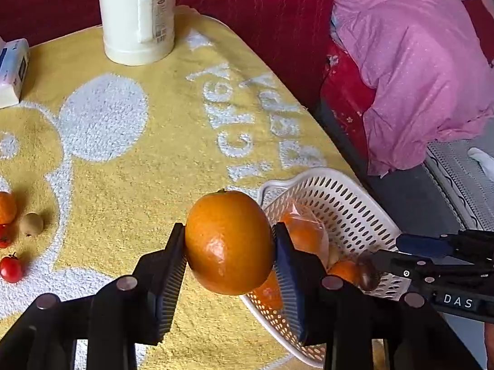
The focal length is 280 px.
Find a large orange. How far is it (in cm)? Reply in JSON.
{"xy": [227, 245], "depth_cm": 9.9}
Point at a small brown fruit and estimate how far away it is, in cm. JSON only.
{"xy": [31, 224], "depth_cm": 24.2}
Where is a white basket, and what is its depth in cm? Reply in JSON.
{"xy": [304, 174], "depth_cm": 26.8}
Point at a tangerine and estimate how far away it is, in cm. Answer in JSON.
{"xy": [2, 207], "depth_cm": 23.5}
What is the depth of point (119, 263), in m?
0.26
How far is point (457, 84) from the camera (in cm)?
75.4
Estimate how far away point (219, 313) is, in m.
0.25
